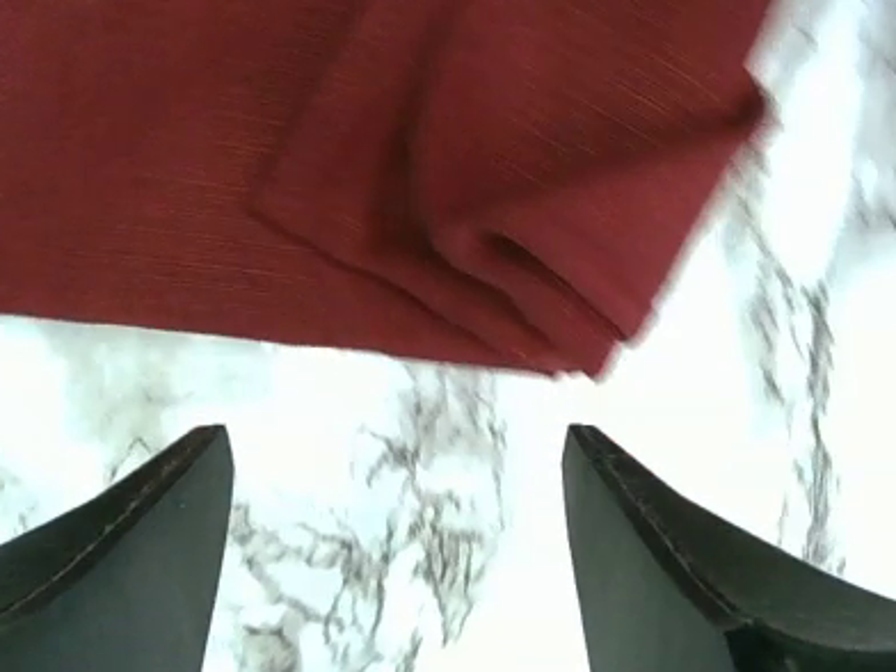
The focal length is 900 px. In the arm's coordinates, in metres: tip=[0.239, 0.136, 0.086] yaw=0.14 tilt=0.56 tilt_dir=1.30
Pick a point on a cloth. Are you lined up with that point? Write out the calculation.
Cloth: at (337, 60)
Spot straight below the gripper: (334, 312)
Gap right in the picture ≈ 0.003 m
Gap up in the picture ≈ 0.057 m
Picture right, in the arm's axes = (cos(yaw), sin(yaw)) = (cos(0.14), sin(0.14)) = (0.990, 0.140)
Picture up, in the arm's axes = (-sin(yaw), cos(yaw)) = (-0.140, 0.990)
Move = gap right × picture right + gap up × picture up = 0.003 × (0.990, 0.140) + 0.057 × (-0.140, 0.990) = (-0.005, 0.057) m
New position = tip + move = (0.239, 0.136) + (-0.005, 0.057) = (0.234, 0.193) m
Length of the move = √((-0.005)² + 0.057²) = 0.057 m
Lined up (within 0.02 m)? 0.057 ≥ 0.02, so no
